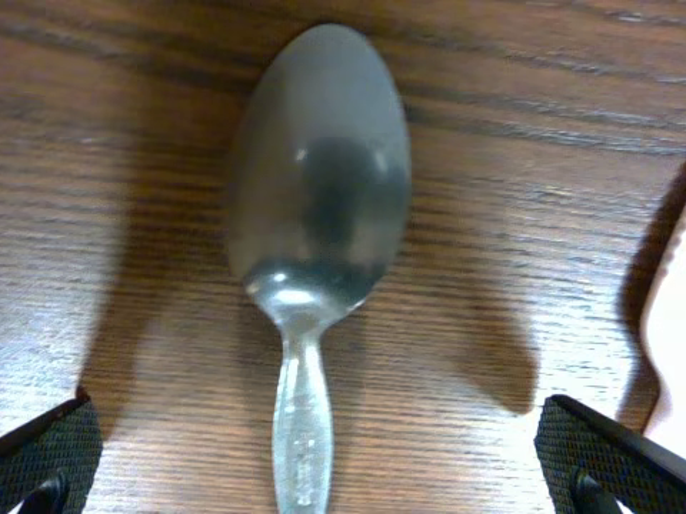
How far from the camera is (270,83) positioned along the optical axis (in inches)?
2.69

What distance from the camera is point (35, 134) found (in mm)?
73

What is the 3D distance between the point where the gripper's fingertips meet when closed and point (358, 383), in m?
0.012

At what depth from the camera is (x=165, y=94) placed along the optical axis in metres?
0.072

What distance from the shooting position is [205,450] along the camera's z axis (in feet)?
0.327

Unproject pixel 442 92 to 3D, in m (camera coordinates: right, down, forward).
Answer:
(0.016, -0.027, 0.075)

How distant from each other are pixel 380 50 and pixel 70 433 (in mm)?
87

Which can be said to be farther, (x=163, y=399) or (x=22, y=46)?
(x=163, y=399)

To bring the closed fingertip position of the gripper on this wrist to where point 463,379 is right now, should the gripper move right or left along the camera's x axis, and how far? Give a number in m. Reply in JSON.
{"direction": "right", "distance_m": 0.030}

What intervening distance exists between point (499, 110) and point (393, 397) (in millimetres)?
59

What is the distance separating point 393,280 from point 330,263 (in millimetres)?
22

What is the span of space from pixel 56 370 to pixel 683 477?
4.17 inches

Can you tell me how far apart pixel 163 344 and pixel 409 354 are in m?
0.049

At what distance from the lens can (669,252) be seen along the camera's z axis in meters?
0.086

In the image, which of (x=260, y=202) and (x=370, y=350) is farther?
(x=370, y=350)

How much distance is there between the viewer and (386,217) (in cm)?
7.1

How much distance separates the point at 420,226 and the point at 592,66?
0.037 meters

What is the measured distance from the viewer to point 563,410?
0.088 meters

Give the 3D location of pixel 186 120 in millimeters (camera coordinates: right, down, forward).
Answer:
(-25, -22, 74)

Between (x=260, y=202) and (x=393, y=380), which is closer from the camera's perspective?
(x=260, y=202)

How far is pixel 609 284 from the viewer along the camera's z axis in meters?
0.091

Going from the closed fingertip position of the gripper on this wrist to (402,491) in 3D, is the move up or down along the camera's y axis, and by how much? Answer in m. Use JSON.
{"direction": "down", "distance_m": 0.021}

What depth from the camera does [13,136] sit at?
72 millimetres

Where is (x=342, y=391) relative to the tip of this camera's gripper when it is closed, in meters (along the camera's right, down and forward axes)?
(0.005, -0.006, 0.001)

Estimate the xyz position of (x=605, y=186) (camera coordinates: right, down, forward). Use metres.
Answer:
(0.046, -0.012, 0.084)
